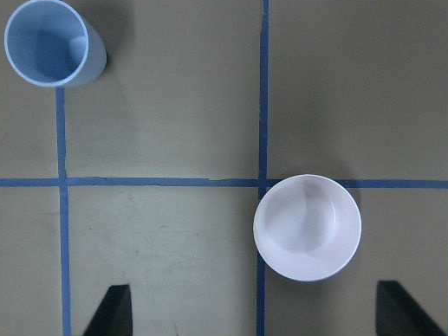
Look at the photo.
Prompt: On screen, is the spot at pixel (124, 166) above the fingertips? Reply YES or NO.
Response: YES

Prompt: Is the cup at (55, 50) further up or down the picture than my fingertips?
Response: Up

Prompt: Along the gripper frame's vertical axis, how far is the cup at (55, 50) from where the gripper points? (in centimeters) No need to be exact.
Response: 14 centimeters up

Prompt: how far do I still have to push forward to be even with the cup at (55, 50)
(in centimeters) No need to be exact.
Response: About 32 centimeters

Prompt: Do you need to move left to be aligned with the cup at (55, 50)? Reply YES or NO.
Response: YES

